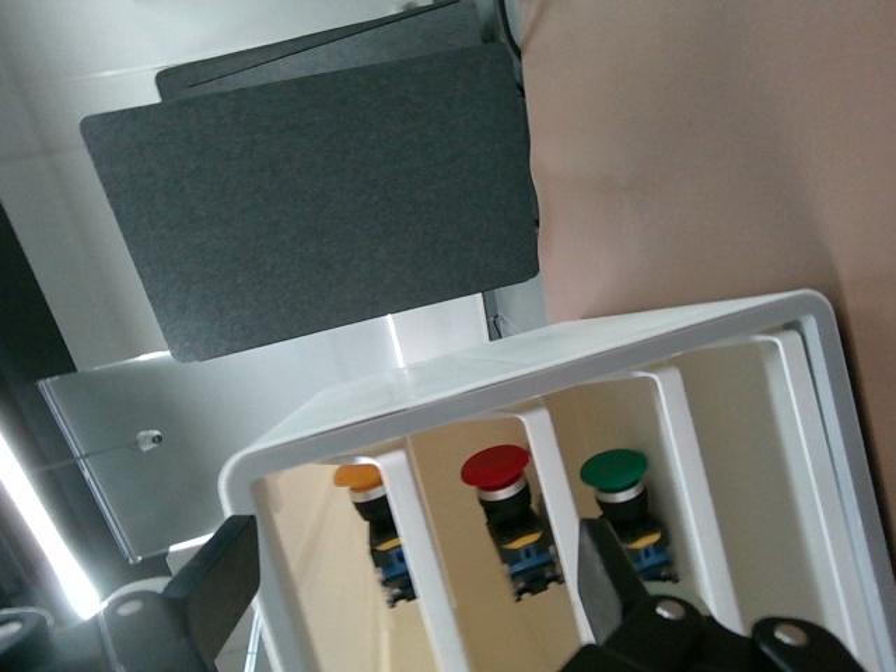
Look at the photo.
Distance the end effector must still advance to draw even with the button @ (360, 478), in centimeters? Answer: 11.4 cm from the fingertips.
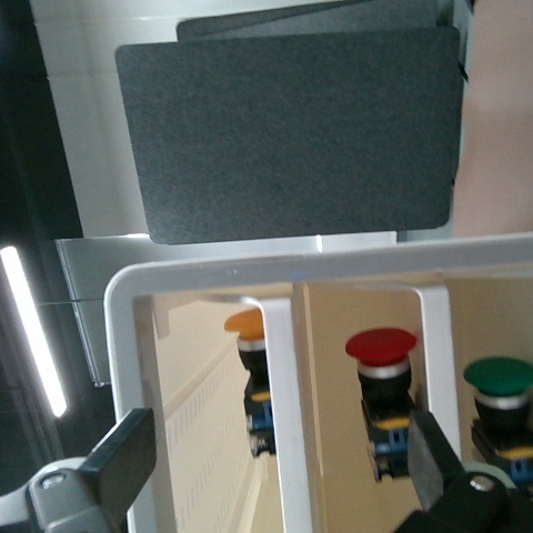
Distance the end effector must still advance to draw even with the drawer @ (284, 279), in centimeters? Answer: 1.9 cm from the fingertips.
